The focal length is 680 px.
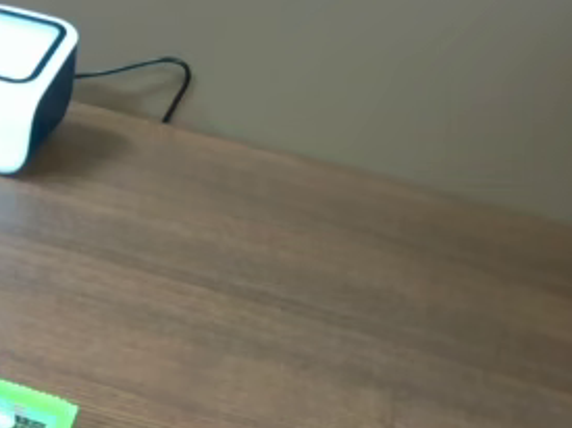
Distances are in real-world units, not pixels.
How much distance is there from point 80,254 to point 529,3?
0.403 m

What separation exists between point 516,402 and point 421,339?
0.214 feet

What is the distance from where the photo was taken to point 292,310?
0.420 m

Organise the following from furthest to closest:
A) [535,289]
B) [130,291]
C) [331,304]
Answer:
[535,289] > [331,304] > [130,291]

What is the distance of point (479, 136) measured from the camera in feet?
1.982

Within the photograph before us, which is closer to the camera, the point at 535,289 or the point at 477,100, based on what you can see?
the point at 535,289

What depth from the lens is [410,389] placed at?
382 mm

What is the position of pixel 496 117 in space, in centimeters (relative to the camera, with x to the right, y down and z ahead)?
(18.5, -8.6, 59.4)

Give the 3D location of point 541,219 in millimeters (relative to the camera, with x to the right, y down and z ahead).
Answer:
(236, 4, 628)

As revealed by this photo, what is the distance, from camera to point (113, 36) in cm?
59.4

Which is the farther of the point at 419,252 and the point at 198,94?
the point at 198,94

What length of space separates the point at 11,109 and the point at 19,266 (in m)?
0.125

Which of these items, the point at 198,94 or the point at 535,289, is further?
the point at 198,94

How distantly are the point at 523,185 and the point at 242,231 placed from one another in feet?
0.933

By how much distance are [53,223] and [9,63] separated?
0.131 m

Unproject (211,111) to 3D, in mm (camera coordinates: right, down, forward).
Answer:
(-69, -95, 617)

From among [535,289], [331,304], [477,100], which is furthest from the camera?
[477,100]

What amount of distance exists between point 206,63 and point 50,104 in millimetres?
155

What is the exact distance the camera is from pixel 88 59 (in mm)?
606

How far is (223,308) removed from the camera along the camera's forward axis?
1.334 feet

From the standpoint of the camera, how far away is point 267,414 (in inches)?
13.44

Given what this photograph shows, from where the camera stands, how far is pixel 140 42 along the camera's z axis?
594mm

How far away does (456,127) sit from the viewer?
1.975ft
